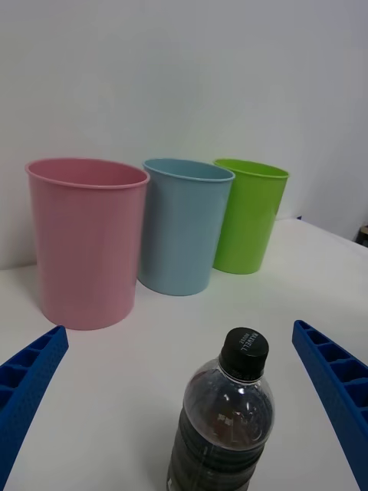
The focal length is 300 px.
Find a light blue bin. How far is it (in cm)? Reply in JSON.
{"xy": [185, 224], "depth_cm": 50.4}
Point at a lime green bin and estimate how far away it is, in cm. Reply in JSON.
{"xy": [248, 215], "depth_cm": 61.7}
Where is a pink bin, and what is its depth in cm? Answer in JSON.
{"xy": [85, 238], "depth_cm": 39.0}
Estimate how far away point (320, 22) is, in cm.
75.2
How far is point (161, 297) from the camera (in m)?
0.56
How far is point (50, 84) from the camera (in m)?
0.47
